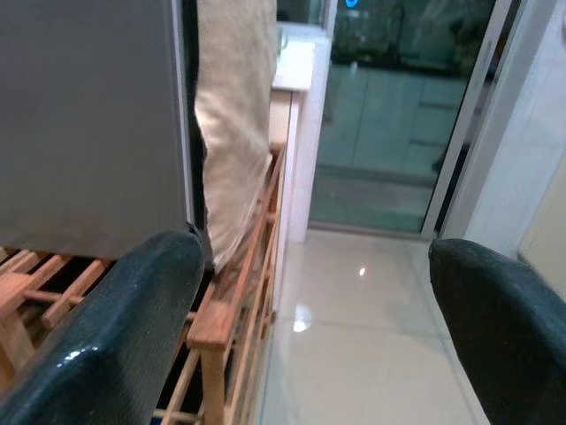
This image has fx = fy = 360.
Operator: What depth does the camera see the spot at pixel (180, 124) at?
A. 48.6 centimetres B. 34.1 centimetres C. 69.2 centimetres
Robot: B
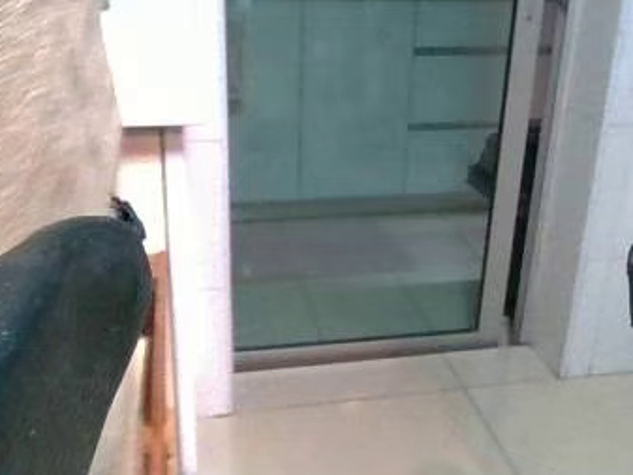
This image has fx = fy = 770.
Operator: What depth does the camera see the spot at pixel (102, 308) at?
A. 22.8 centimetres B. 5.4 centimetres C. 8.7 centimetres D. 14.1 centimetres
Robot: C
